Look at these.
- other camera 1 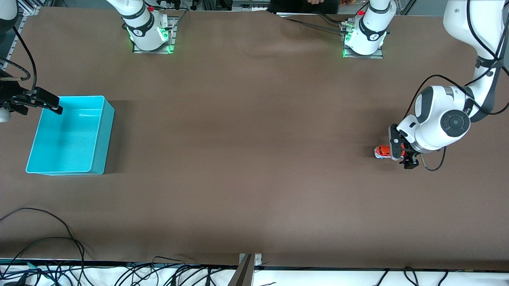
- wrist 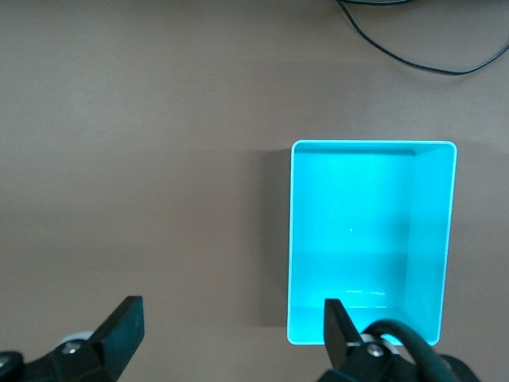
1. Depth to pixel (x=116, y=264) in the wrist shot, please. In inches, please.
22.7 in.
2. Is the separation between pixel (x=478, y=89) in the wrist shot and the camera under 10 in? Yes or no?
No.
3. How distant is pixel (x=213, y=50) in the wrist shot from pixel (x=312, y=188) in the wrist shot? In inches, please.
11.6 in.
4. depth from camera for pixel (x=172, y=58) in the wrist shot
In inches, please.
20.8 in.
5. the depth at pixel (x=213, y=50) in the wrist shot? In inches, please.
20.7 in.
